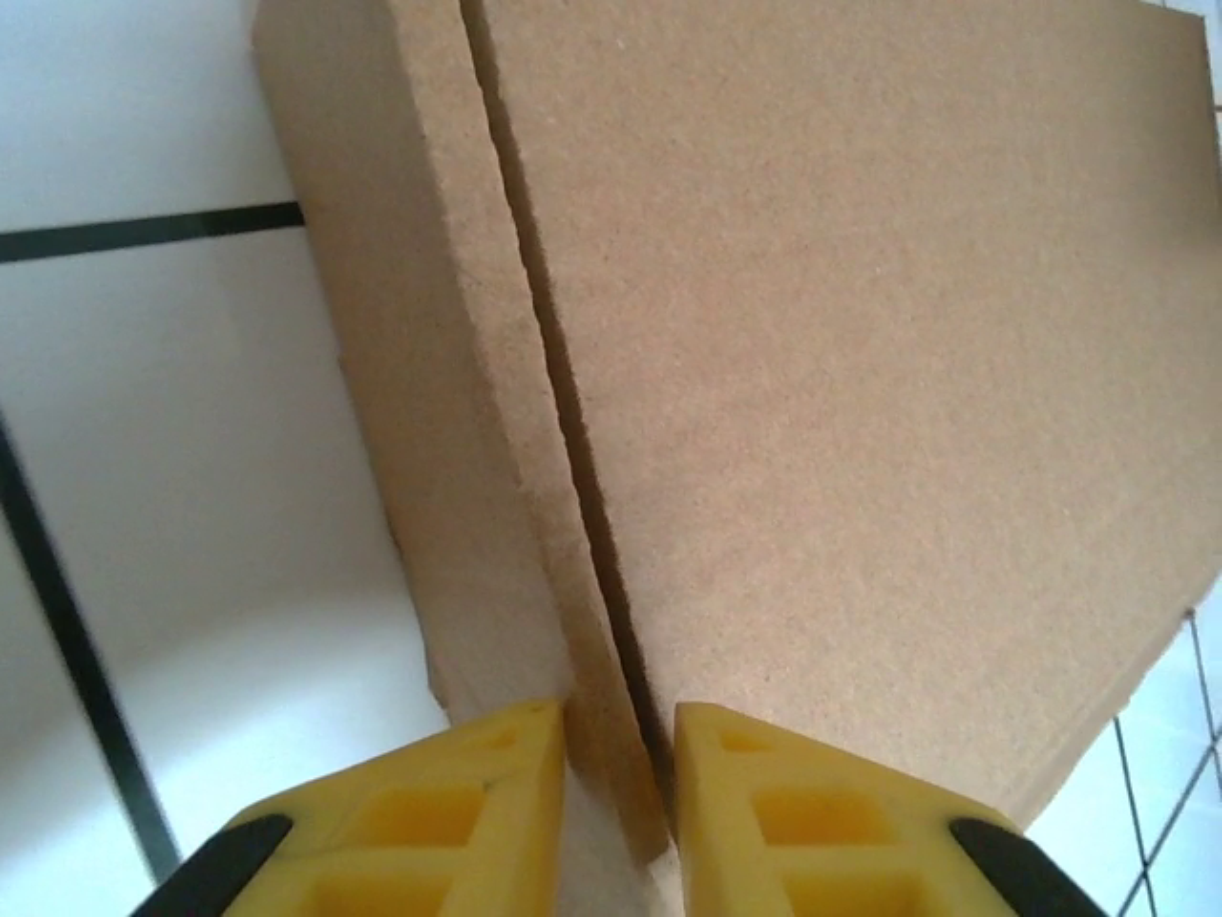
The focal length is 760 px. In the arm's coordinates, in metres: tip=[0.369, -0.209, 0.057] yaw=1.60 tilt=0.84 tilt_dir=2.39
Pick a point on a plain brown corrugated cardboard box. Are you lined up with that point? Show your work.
Plain brown corrugated cardboard box: at (860, 383)
Going straight down, the gripper lands at: (618, 737)
Gap right in the image: about 0.051 m
Gap up in the image: about 0.051 m
Image right, in the arm's axes = (cos(yaw), sin(yaw)) = (cos(1.60), sin(1.60)) = (-0.029, 1.000)
Image up, in the arm's axes = (-sin(yaw), cos(yaw)) = (-1.000, -0.029)
Move = gap right * image right + gap up * image up = 0.051 * (-0.029, 1.000) + 0.051 * (-1.000, -0.029) = (-0.052, 0.050) m
Goal = tip + move = (0.369, -0.209) + (-0.052, 0.050) = (0.317, -0.159) m
Length of the move = sqrt((-0.052)^2 + 0.050^2) = 0.072 m
Lined up (within 0.02 m)? 0.072 >= 0.02, so no
